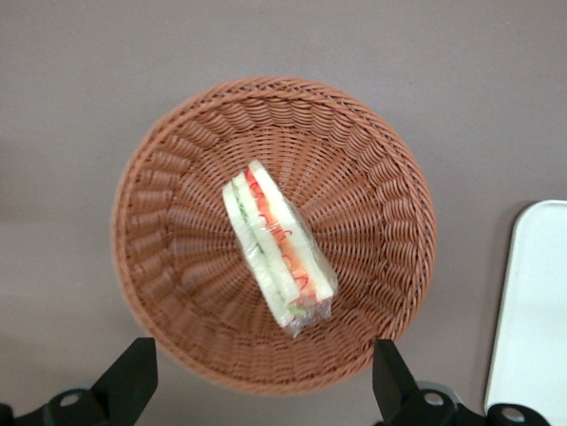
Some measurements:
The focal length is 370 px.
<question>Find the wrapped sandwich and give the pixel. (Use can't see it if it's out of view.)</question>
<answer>column 278, row 244</answer>
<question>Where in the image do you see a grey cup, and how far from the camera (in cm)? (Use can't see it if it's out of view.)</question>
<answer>can't see it</answer>
